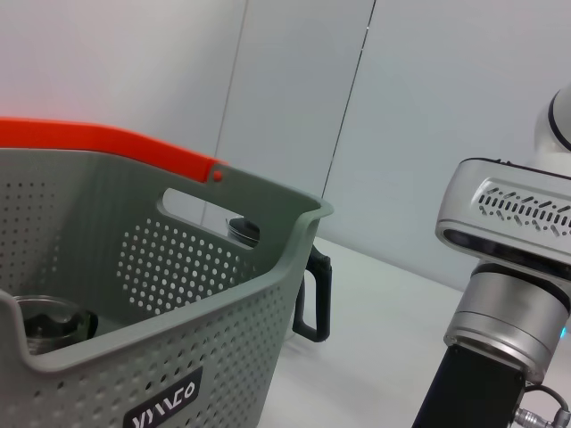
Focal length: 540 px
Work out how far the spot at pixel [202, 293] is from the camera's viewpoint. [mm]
~492 millimeters
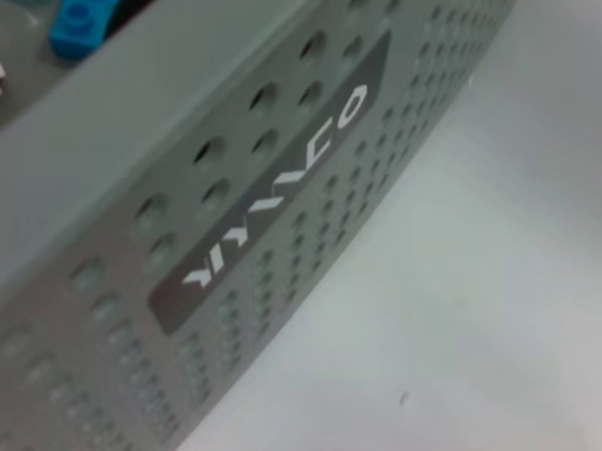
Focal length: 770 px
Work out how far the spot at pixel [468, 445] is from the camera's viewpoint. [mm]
~209 millimeters
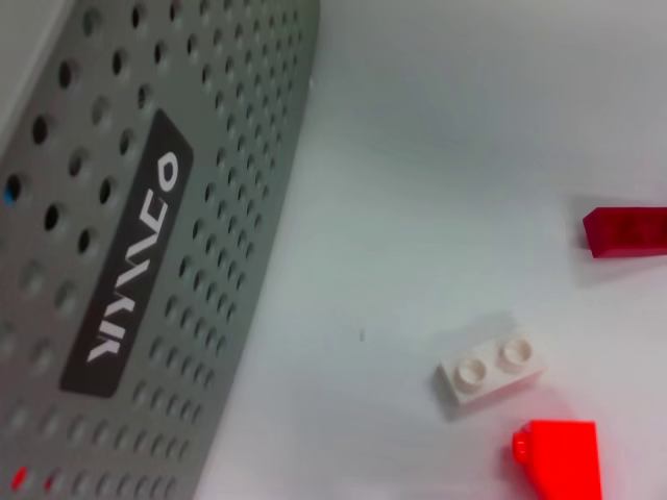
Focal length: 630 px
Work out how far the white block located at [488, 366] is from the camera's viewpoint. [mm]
~204 millimeters
